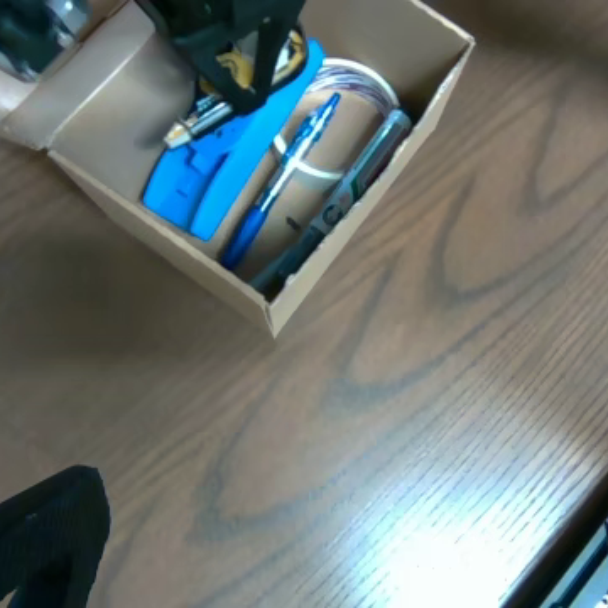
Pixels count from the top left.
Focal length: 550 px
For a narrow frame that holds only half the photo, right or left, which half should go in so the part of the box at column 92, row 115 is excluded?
right
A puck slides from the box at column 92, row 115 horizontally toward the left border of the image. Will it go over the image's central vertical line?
no
